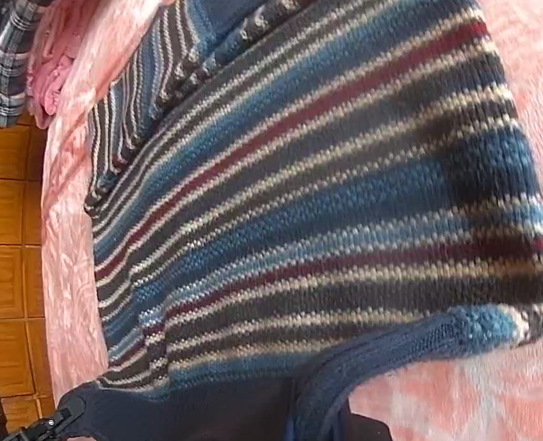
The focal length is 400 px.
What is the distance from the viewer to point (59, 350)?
0.717 m

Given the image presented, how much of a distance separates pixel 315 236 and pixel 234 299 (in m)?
0.091

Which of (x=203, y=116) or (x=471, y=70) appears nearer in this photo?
(x=471, y=70)

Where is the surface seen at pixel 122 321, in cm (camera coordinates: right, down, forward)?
(-18.8, 11.9, 45.4)

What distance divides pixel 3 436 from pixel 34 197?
196.0 centimetres

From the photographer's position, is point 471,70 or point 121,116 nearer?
point 471,70

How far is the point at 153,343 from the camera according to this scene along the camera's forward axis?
1.249 ft

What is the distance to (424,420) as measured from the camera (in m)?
0.169

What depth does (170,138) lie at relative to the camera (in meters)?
0.381

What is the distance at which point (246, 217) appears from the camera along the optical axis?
0.302 m

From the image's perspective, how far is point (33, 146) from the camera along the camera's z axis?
202.6cm

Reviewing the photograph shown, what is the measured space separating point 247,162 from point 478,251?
0.190m

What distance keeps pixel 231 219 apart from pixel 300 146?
0.280 feet

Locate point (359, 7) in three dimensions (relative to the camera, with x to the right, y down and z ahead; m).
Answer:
(0.056, -0.152, 0.243)

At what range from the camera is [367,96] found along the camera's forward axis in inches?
9.16

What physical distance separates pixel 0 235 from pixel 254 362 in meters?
2.004

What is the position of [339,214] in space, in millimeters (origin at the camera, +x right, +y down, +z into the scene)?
(41, -4, 238)

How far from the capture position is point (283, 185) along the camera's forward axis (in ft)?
0.904

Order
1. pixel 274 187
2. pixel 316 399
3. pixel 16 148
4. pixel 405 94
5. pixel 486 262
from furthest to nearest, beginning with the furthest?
pixel 16 148 → pixel 274 187 → pixel 405 94 → pixel 486 262 → pixel 316 399

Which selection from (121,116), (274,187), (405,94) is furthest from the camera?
(121,116)

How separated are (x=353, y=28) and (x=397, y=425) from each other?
251 mm

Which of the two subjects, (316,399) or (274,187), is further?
(274,187)

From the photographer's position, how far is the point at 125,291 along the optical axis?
0.452 meters
